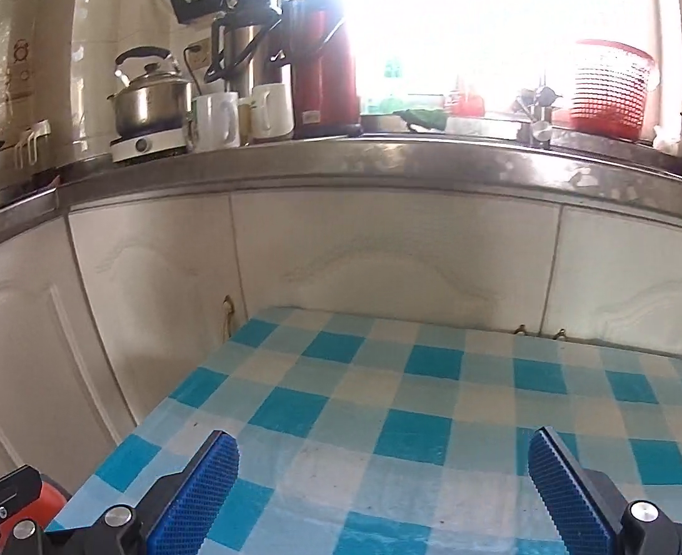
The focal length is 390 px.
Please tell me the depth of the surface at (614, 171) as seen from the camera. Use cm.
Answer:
About 30.8 cm
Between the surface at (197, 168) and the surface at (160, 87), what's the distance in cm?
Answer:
About 46.3 cm
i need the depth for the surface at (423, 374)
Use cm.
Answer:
About 36.4 cm
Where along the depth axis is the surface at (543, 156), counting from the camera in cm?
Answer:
About 33.2 cm
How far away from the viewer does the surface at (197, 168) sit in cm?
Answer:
About 46.2 cm
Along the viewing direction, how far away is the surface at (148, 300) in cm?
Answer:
About 61.6 cm
